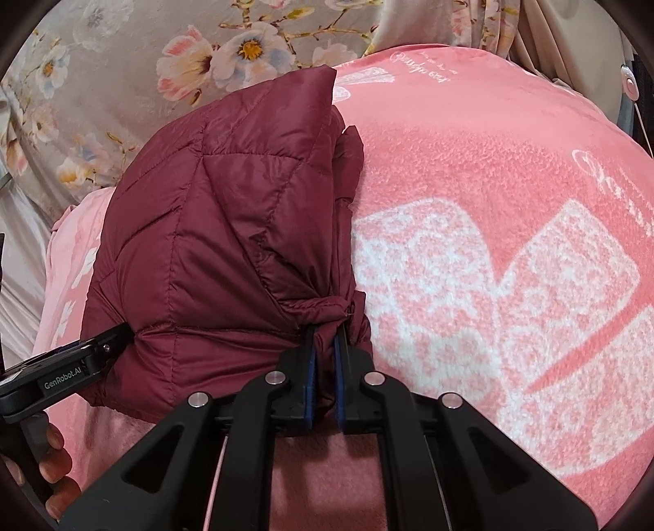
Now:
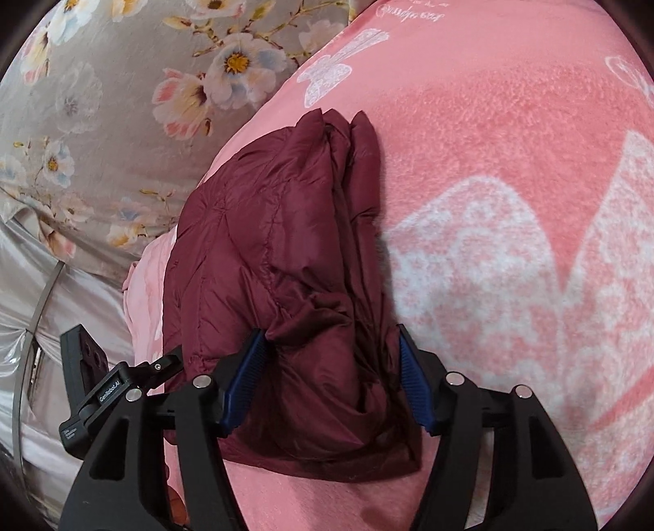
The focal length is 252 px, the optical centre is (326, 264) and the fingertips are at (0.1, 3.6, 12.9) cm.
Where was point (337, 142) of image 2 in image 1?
[335, 137]
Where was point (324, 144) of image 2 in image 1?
[330, 131]
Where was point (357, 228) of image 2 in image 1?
[339, 208]
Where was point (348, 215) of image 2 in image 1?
[333, 195]
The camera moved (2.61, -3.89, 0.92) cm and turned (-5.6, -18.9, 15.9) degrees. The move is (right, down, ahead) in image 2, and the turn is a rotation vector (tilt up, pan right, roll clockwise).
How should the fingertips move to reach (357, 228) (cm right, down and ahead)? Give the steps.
Same point in image 1: (339, 208)
Lens distortion: small
Corrected for the turn = (339, 208) rotated by (5.6, 18.9, -15.9) degrees = (406, 163)
Disparity in y = 163 − 228 = -65 px
Pixels from centre = 163 − 264 = -101 px
Depth = (focal length × move down − pixels from centre × move ahead) / disparity = (252 × (-3.89) − (-101) × 0.92) / (-65) = (-980.28 − (-92.92)) / (-65) = -887.36 / (-65) = 13.7 cm
Right of the camera = (x − centre x) × depth / focal length = (357 − 326) × 13.7 / 252 = 1.7 cm
Down from the camera = (y − centre y) × depth / focal length = (228 − 264) × 13.7 / 252 = -2.0 cm
Offset = (right, down, depth) − fingertips = (1.7, -2.0, 13.7) − (0.1, 3.6, 12.9) = (1.6, -5.6, 0.8) cm
Is that point where the fingertips would close? no
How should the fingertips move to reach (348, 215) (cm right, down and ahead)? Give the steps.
Same point in image 1: (333, 195)
Lens distortion: small
Corrected for the turn = (333, 195) rotated by (5.6, 18.9, -15.9) degrees = (395, 152)
Disparity in y = 152 − 215 = -63 px
Pixels from centre = 152 − 264 = -112 px
Depth = (focal length × move down − pixels from centre × move ahead) / disparity = (252 × (-3.89) − (-112) × 0.92) / (-63) = (-980.28 − (-103.04)) / (-63) = -877.24 / (-63) = 13.9 cm
Right of the camera = (x − centre x) × depth / focal length = (348 − 326) × 13.9 / 252 = 1.2 cm
Down from the camera = (y − centre y) × depth / focal length = (215 − 264) × 13.9 / 252 = -2.7 cm
Offset = (right, down, depth) − fingertips = (1.2, -2.7, 13.9) − (0.1, 3.6, 12.9) = (1.1, -6.3, 1.0) cm
Is that point where the fingertips would close? no
